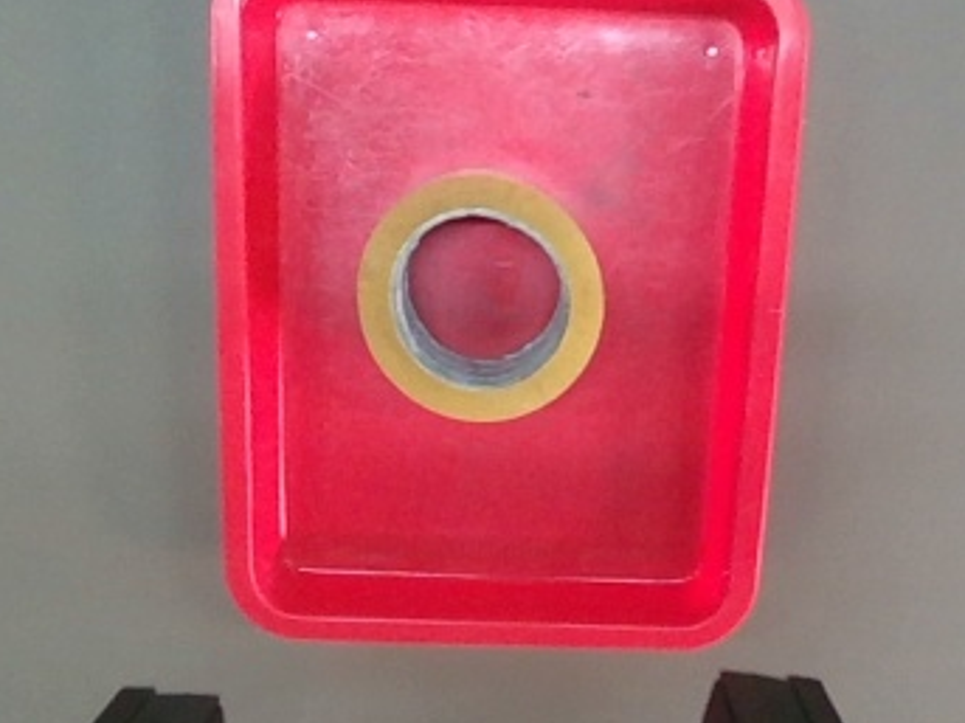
Tell me if the tape located at 454,384 would slide into a 11 in opening without touching the sides. Yes
From this vantage point, how far off is the tape located at 454,384? ~19.6 in
Could you estimate how far the red tray is from the camera? ~20.5 in
